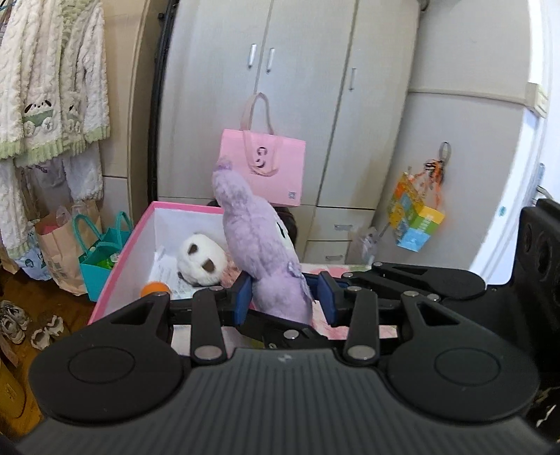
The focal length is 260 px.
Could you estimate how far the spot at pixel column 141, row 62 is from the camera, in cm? approx. 86.5 centimeters
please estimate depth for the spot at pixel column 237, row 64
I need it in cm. approx. 84.6 centimeters
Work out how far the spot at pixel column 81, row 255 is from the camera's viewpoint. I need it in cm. approx. 79.3 centimeters
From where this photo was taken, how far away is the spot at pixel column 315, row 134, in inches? approx. 41.1 inches
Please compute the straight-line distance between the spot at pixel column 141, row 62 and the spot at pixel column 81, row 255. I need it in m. approx. 0.839 meters
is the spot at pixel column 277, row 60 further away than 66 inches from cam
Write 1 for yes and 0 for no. 0
